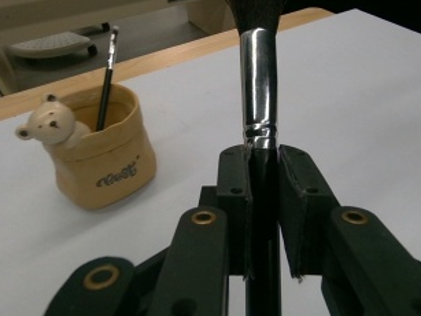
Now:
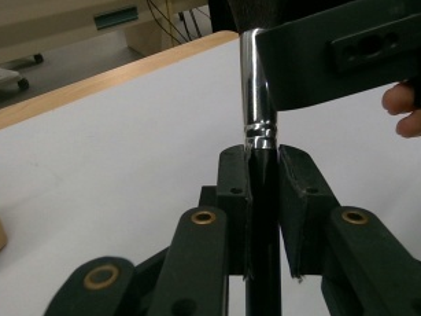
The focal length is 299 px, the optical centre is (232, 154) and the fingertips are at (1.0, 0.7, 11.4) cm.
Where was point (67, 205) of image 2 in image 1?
[199, 149]
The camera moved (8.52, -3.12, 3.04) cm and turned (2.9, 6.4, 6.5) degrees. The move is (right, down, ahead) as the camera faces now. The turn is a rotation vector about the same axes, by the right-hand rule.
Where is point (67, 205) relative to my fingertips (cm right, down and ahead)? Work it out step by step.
Same point in image 1: (199, 149)
Lens distortion: small
Corrected for the turn = (199, 149) rotated by (-2.9, -6.4, -6.5) degrees = (165, 170)
Disparity in x = 165 − 67 = 98 px
Pixels from centre = 165 − 232 = -67 px
Depth = (focal length × move right − pixels from centre × move ahead) ÷ disparity = (299 × 8.52 − (-67) × 3.04) ÷ 98 = (2547.48 − (-203.68)) ÷ 98 = 2751.16 ÷ 98 = 28.1 cm
Right of the camera = (x − centre x) × depth ÷ focal length = (67 − 232) × 28.1 ÷ 299 = -15.5 cm
Down from the camera = (y − centre y) × depth ÷ focal length = (205 − 154) × 28.1 ÷ 299 = 4.8 cm
Offset = (right, down, depth) − fingertips = (-15.5, 4.8, 28.1) − (1.0, 0.7, 11.4) = (-16.5, 4.1, 16.7) cm
Would closing now pinch that exact spot? no
